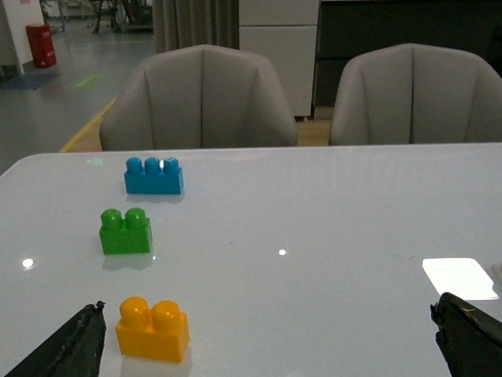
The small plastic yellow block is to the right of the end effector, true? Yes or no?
no
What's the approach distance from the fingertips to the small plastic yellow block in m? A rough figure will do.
0.20
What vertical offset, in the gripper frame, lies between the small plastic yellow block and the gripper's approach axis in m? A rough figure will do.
down by 0.22
